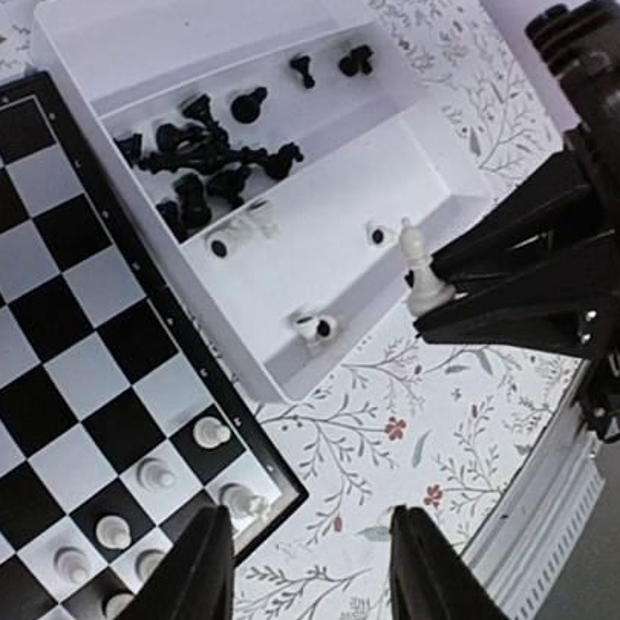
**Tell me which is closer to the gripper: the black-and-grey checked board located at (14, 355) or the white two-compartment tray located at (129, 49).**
The black-and-grey checked board.

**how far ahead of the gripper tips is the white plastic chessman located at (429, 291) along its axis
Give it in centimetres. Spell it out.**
Eleven centimetres.

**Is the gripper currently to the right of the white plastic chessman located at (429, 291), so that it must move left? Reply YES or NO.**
NO.

